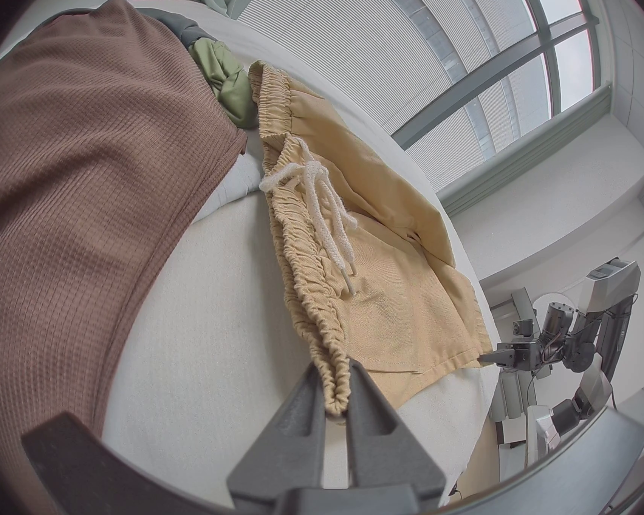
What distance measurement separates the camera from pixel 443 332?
0.21 metres

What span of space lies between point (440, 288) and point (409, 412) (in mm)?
184

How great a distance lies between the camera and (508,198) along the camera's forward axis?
141.9cm

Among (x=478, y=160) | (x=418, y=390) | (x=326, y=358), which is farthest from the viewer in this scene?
(x=478, y=160)

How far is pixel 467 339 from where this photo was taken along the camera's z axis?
0.718 ft

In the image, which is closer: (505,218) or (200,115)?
(200,115)

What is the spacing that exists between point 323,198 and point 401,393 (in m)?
0.17

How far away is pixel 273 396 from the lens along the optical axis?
86mm

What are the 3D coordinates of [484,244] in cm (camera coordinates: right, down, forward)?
(162.4, -13.7, 159.3)

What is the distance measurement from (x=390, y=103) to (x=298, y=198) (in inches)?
56.63

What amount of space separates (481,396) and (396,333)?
1.209 ft

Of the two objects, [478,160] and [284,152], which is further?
[478,160]

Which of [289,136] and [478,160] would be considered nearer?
[289,136]

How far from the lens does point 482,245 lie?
1.61 meters

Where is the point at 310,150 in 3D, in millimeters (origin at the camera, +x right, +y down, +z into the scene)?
(-11, -100, 169)

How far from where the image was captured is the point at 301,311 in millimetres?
93

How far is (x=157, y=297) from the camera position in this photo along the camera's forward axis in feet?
0.24

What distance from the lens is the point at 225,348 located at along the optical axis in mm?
85

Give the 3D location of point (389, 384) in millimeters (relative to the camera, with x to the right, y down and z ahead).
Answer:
(52, 99, 131)

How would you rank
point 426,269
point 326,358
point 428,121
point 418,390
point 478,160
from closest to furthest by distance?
point 326,358 → point 418,390 → point 426,269 → point 428,121 → point 478,160

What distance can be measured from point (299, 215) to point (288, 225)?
1.3cm

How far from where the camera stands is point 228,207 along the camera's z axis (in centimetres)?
12.4

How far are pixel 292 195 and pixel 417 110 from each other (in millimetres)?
1571
